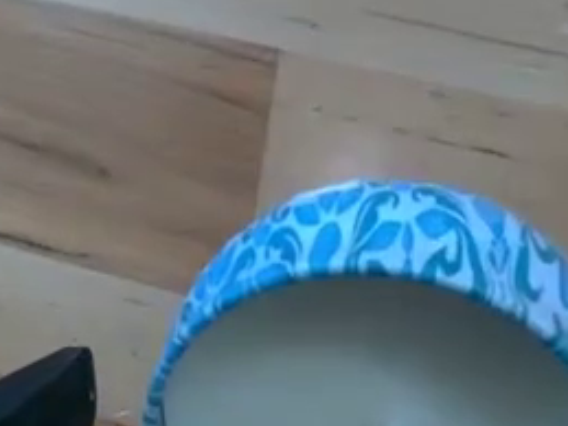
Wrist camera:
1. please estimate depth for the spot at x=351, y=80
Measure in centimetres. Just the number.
9.4
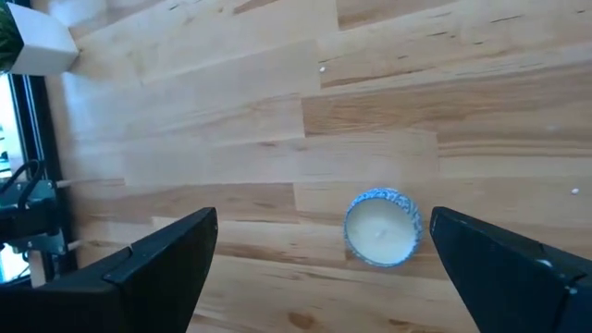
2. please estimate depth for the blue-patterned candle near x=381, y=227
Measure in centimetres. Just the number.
24.6
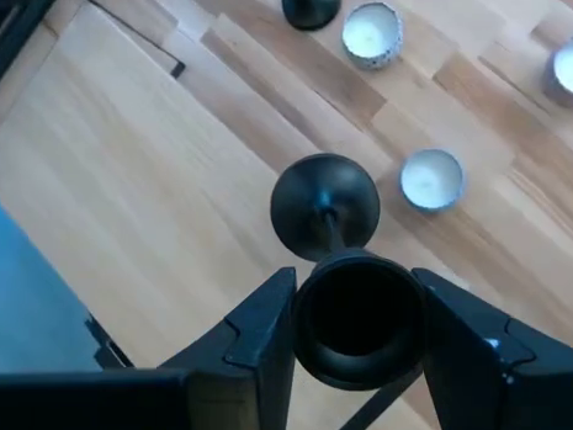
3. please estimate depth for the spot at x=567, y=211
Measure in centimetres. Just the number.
36.3
